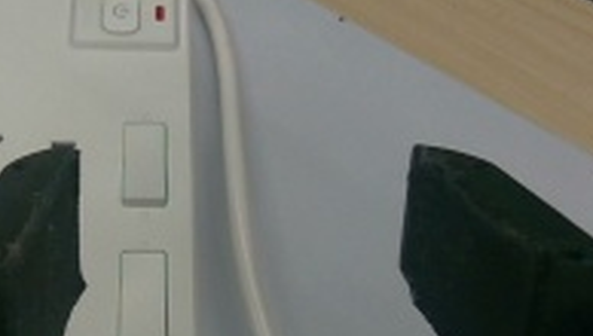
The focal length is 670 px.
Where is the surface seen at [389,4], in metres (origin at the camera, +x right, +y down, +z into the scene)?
(0.042, -0.076, 0.318)

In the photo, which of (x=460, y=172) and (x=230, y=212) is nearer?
(x=460, y=172)

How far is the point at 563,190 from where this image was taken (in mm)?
268

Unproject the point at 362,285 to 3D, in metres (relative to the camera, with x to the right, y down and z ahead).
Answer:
(0.021, 0.040, 0.235)

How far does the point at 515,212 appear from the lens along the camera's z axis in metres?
0.085

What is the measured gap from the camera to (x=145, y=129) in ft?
0.705

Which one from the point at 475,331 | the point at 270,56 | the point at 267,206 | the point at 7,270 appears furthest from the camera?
the point at 270,56

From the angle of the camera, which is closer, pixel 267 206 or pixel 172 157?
pixel 172 157

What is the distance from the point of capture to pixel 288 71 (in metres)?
0.265

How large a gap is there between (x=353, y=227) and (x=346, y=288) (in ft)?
0.074

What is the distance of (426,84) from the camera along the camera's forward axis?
27.6cm

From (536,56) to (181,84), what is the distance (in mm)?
177

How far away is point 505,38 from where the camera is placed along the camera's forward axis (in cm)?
32.3

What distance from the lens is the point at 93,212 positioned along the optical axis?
0.655 ft

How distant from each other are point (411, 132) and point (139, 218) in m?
0.115

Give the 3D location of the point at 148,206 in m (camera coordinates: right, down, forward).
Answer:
(-0.047, 0.012, 0.205)

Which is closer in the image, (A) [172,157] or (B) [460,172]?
(B) [460,172]

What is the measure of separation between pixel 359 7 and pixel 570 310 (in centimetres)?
25.5

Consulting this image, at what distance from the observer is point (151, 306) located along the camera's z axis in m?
0.191

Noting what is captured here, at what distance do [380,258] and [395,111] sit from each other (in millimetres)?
60

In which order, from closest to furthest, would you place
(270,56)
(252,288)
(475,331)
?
(475,331)
(252,288)
(270,56)

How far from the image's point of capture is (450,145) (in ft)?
0.874
